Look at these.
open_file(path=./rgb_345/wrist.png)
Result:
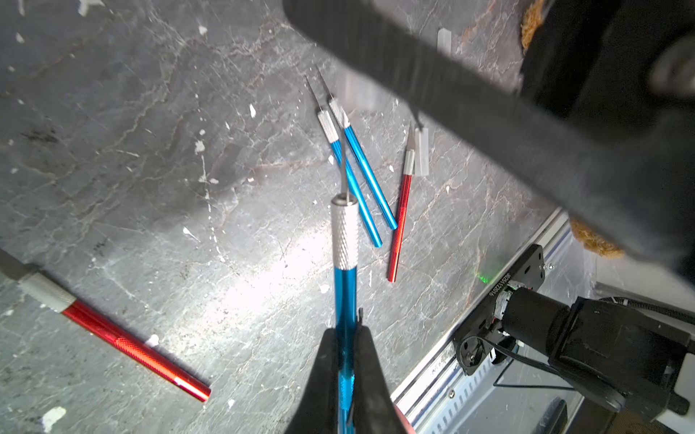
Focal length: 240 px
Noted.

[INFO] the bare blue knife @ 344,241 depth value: 8 cm
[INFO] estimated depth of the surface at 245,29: 14 cm
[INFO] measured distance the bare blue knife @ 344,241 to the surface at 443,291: 24 cm
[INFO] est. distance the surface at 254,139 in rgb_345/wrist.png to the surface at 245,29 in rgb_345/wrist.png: 6 cm
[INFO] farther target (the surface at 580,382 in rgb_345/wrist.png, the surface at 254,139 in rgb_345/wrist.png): the surface at 580,382 in rgb_345/wrist.png
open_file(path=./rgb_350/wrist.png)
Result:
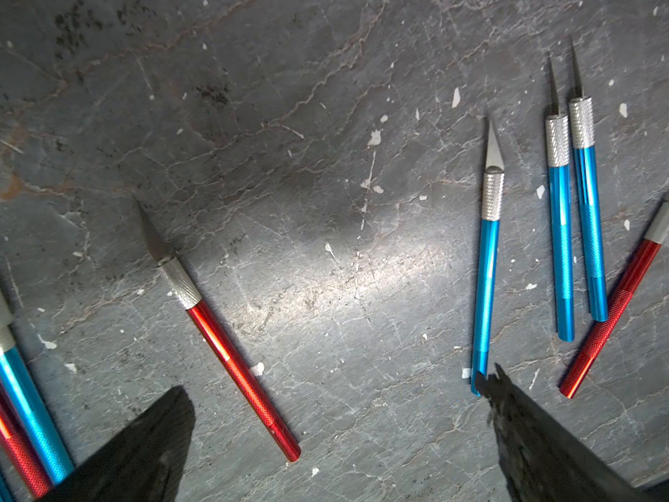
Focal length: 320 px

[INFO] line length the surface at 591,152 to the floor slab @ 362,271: 11 cm
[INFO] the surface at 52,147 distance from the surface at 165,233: 4 cm
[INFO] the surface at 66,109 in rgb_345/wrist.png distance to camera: 11 cm
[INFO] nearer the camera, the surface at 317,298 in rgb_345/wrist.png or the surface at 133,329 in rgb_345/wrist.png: the surface at 133,329 in rgb_345/wrist.png
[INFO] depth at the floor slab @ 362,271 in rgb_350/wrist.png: 15 cm
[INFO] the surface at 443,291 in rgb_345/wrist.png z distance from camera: 28 cm
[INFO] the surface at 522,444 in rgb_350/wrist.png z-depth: 8 cm
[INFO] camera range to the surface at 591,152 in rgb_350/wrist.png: 13 cm
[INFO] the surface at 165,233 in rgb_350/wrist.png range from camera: 13 cm
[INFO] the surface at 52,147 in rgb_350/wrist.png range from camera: 11 cm
